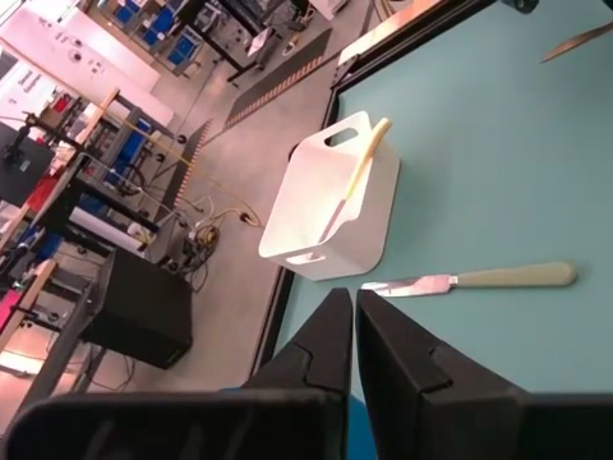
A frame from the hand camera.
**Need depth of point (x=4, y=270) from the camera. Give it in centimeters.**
Approximately 260 centimeters.

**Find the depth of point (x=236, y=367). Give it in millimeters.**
About 2040 millimeters from the camera.

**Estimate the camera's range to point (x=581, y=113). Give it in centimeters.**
Approximately 38 centimeters.

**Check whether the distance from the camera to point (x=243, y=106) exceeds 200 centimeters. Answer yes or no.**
yes

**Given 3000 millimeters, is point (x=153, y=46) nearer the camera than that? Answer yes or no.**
no

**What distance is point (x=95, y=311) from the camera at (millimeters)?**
That's 2236 millimeters.

